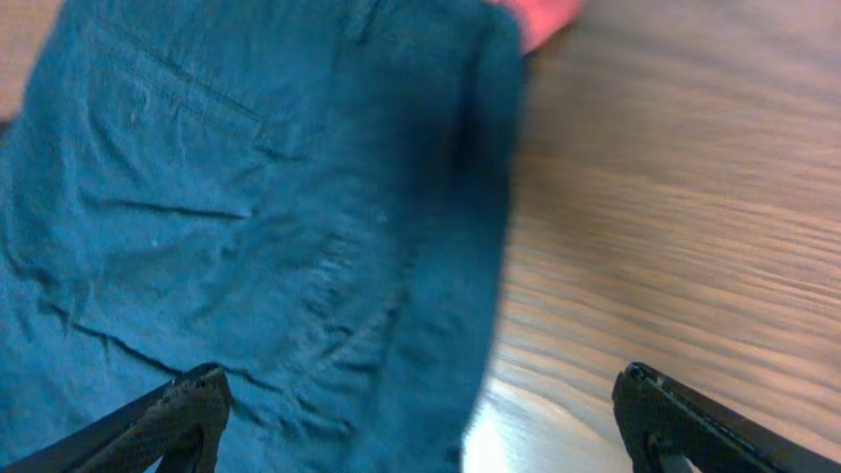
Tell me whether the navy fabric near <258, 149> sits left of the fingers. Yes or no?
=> Yes.
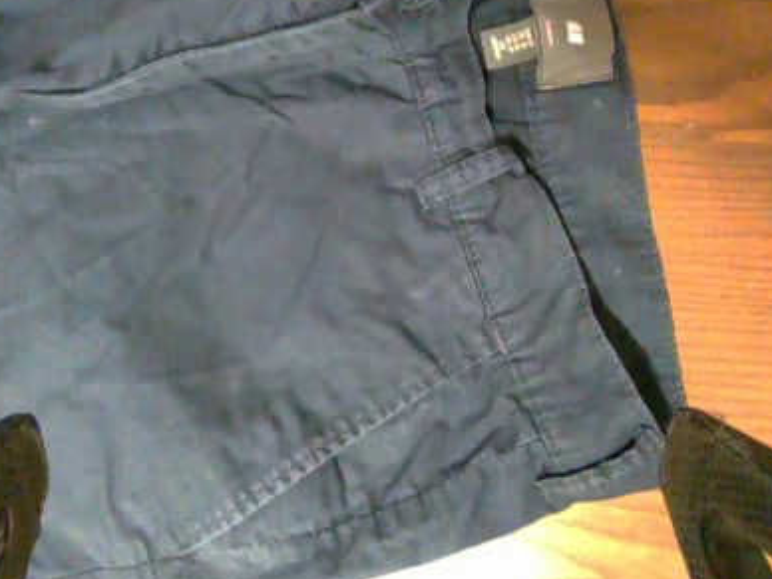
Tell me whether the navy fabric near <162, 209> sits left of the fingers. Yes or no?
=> Yes.
